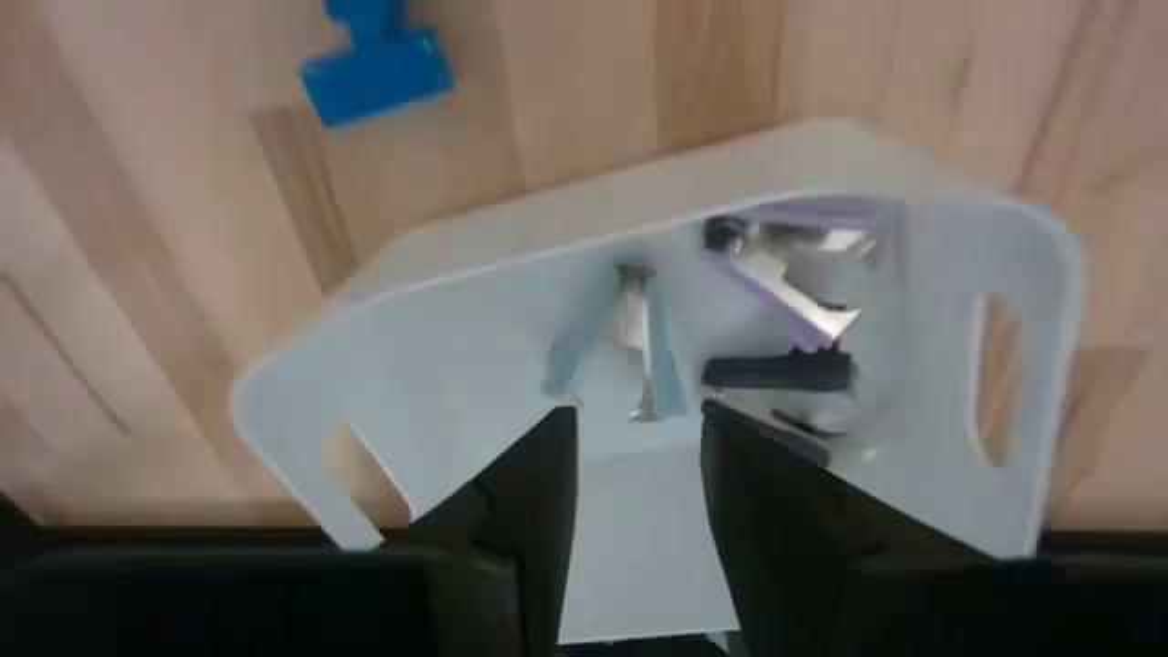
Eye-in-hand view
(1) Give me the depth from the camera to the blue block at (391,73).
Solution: 6.4 in
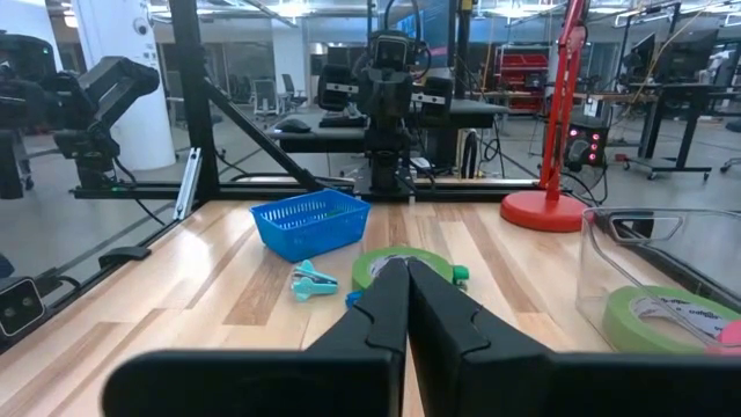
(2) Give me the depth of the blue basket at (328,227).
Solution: 20.6 in
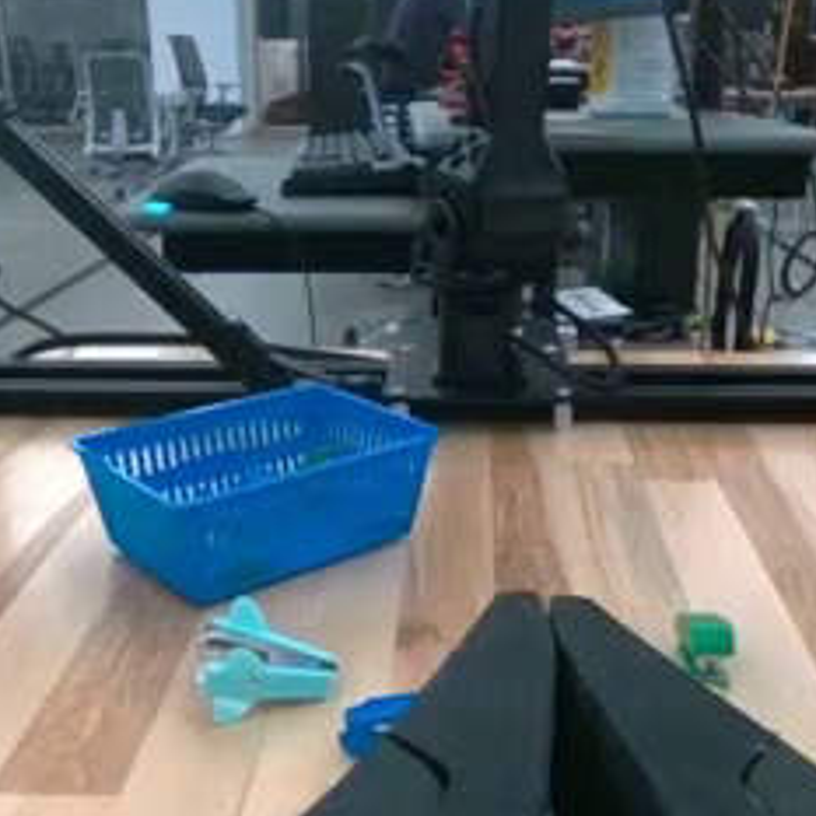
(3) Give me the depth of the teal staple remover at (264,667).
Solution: 17.0 in
